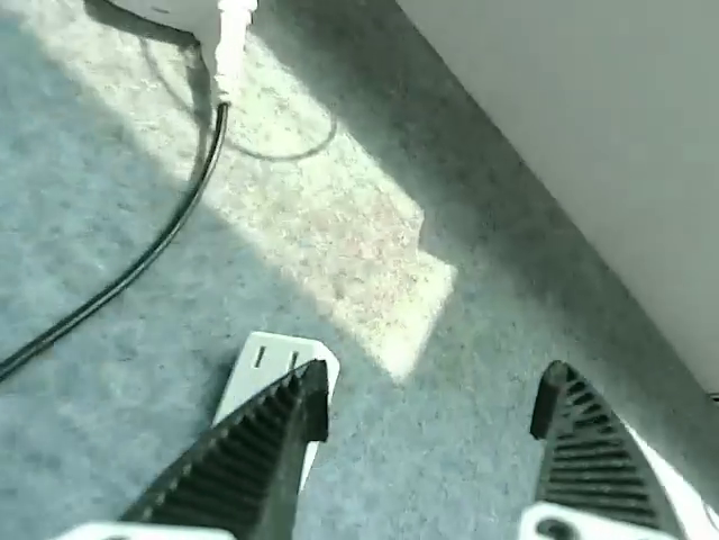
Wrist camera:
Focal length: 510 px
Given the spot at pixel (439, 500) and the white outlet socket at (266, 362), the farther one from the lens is the spot at pixel (439, 500).
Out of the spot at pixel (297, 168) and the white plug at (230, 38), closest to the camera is the white plug at (230, 38).
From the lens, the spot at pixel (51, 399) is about fourteen centimetres away.
